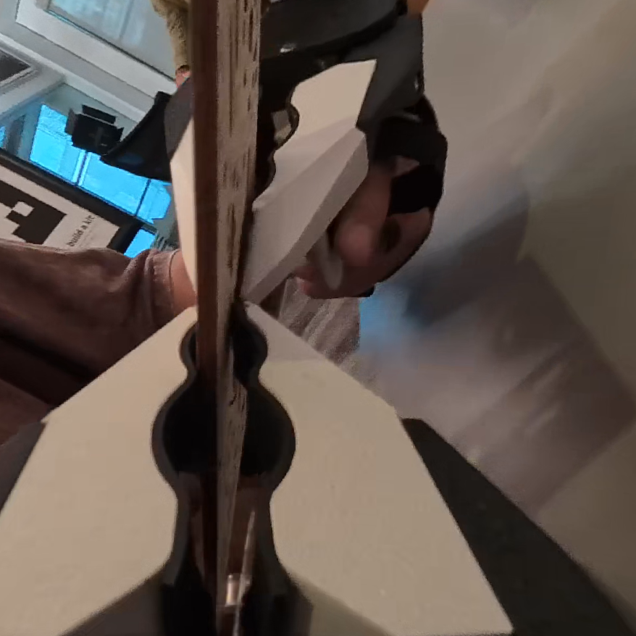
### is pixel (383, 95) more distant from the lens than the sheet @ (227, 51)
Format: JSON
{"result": true}

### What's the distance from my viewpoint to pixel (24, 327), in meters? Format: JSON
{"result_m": 0.37}

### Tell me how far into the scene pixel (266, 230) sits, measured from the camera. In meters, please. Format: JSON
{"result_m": 0.16}

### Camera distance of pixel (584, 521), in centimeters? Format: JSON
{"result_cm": 15}

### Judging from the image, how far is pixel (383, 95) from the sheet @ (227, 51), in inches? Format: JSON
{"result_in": 4}

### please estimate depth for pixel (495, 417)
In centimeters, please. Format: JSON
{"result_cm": 20}

